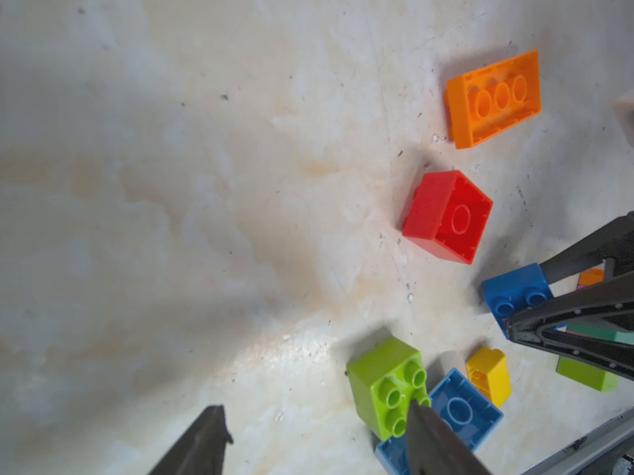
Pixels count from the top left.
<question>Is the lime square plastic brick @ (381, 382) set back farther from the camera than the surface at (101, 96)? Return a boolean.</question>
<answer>true</answer>
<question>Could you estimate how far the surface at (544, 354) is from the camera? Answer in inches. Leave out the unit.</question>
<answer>9.6</answer>
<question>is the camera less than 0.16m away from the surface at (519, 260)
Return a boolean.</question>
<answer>false</answer>
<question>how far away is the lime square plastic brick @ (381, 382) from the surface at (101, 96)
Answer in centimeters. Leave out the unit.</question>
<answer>14.2</answer>
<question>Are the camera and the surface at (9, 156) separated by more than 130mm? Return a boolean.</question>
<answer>false</answer>
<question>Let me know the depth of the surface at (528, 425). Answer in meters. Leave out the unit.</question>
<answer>0.248</answer>
